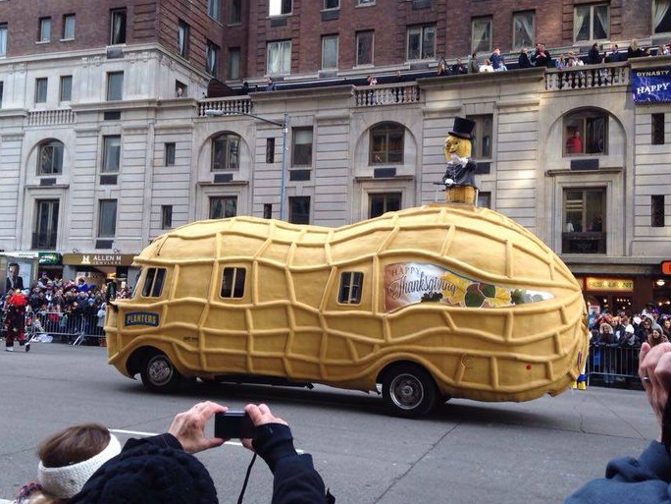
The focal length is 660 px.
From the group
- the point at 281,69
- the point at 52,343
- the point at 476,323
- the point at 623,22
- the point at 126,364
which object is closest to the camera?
the point at 476,323

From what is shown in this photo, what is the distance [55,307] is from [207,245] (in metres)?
16.5

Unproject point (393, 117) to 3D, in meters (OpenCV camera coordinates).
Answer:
(2.60, -5.98, 29.32)

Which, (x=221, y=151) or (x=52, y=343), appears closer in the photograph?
(x=52, y=343)

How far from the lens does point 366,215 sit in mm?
29748

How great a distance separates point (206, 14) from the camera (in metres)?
38.1

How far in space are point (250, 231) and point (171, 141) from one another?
23.6 m

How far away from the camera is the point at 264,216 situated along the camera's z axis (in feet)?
103

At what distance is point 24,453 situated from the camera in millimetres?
7559

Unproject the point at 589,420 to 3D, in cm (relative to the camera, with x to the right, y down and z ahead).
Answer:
(430, 284, 1113)

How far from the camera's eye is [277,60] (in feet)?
124

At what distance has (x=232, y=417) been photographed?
2.31m

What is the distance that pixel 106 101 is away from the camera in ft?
114

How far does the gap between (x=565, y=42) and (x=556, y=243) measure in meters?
10.8

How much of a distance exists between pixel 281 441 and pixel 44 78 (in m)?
39.4

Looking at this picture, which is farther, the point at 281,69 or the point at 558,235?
the point at 281,69

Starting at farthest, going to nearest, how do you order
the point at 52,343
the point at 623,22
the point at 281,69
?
the point at 281,69
the point at 623,22
the point at 52,343

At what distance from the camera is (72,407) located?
10.4 metres

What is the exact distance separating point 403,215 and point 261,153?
71.5ft

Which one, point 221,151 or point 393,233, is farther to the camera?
point 221,151

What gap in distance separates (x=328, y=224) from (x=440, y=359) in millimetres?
20534

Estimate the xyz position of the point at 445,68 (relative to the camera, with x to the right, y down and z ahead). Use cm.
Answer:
(500, -831, 2981)

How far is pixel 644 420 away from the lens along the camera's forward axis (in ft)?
36.9
